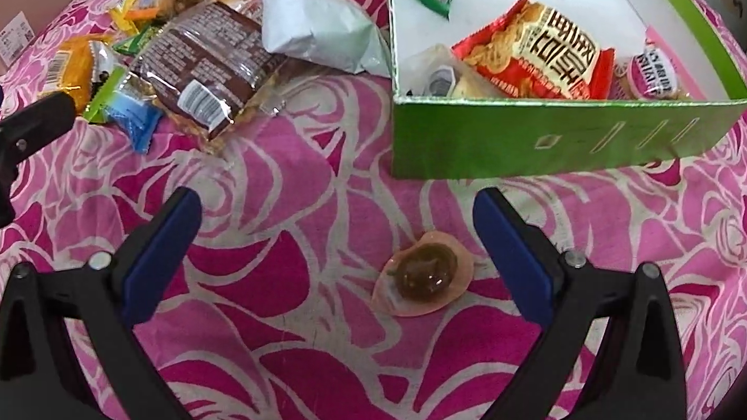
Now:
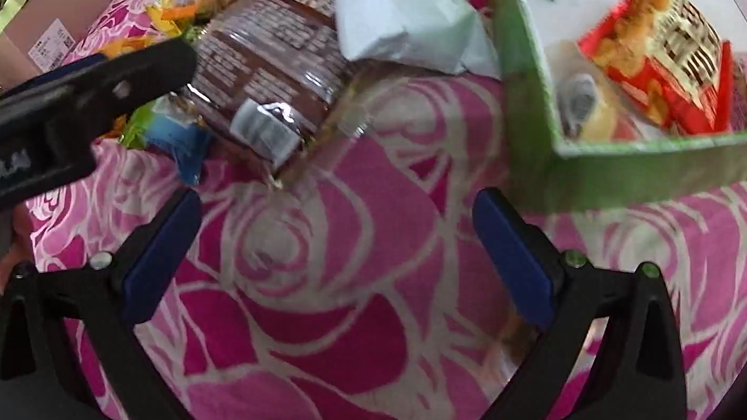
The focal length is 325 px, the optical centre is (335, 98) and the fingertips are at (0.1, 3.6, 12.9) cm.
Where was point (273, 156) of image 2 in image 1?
[208, 122]
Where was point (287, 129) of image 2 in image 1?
[221, 102]
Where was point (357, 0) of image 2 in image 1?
[279, 11]
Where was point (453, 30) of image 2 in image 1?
[352, 37]
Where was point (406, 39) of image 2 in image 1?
[312, 41]
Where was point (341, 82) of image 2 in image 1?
[264, 72]
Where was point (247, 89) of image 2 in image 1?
[193, 73]
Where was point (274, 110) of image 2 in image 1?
[212, 88]
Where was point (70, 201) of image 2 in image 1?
[29, 175]
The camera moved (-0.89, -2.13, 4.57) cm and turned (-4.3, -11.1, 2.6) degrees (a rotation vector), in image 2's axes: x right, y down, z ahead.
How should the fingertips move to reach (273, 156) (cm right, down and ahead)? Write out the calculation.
Same point in image 1: (208, 122)
Lens distortion: small
With the camera's turn undone = (208, 122) rotated by (4.3, 11.1, -2.6) degrees = (277, 101)
Disparity in y = 101 - 156 = -55 px
Pixels from centre = 101 - 98 = 3 px
Depth = (focal length * move down - pixels from centre * move ahead) / disparity = (325 * (-2.13) - 3 * 4.57) / (-55) = (-692.25 - 13.71) / (-55) = -705.96 / (-55) = 12.8 cm
Right of the camera = (x - centre x) * depth / focal length = (273 - 335) * 12.8 / 325 = -2.4 cm
Down from the camera = (y - centre y) * depth / focal length = (156 - 98) * 12.8 / 325 = 2.3 cm
Offset = (right, down, depth) - fingertips = (-2.4, 2.3, 12.8) - (0.1, 3.6, 12.9) = (-2.5, -1.3, -0.1) cm
Between the fingers? maybe
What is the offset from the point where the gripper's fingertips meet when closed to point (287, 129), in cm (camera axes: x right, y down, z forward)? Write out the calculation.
Same point in image 1: (221, 102)
Lens distortion: small
With the camera's turn undone = (221, 102) rotated by (4.3, 11.1, -2.6) degrees = (288, 81)
Disparity in y = 81 - 129 = -48 px
Pixels from centre = 81 - 98 = -17 px
Depth = (focal length * move down - pixels from centre * move ahead) / disparity = (325 * (-2.13) - (-17) * 4.57) / (-48) = (-692.25 - (-77.69)) / (-48) = -614.56 / (-48) = 12.8 cm
Right of the camera = (x - centre x) * depth / focal length = (287 - 335) * 12.8 / 325 = -1.9 cm
Down from the camera = (y - centre y) * depth / focal length = (129 - 98) * 12.8 / 325 = 1.2 cm
Offset = (right, down, depth) - fingertips = (-1.9, 1.2, 12.8) - (0.1, 3.6, 12.9) = (-2.0, -2.4, -0.1) cm
Between the fingers? no
